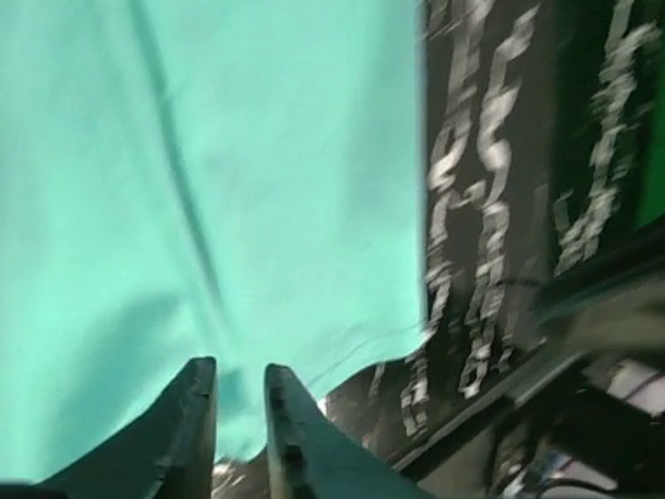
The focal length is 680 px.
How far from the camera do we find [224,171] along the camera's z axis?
0.757 ft

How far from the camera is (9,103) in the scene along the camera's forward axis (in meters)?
0.170

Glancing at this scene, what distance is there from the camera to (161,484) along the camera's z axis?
76 mm

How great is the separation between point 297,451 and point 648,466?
49.2 cm

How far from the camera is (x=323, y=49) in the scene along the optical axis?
0.250 meters

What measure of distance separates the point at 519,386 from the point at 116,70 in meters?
0.418

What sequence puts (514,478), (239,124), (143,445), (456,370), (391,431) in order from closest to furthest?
(143,445), (239,124), (391,431), (456,370), (514,478)

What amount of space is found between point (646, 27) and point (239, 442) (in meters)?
0.357

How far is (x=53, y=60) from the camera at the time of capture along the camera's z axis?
0.176 m

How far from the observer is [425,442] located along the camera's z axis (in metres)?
0.441

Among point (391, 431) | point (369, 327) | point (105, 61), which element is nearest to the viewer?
point (105, 61)

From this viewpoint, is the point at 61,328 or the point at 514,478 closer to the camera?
the point at 61,328

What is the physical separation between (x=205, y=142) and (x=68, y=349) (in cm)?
7.9

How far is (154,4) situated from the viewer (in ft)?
0.635

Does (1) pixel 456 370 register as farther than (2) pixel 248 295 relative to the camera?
Yes

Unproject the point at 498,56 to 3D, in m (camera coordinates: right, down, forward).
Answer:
(0.078, -0.091, 0.341)

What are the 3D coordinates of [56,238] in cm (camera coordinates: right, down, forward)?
(-8.0, -0.3, 18.9)

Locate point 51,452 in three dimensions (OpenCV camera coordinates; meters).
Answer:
(-0.090, 0.065, 0.206)

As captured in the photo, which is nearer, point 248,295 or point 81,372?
point 81,372

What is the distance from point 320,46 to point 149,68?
72 mm

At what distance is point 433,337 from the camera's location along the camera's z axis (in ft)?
1.299

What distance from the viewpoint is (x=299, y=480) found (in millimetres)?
81

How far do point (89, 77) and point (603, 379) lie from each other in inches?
21.48
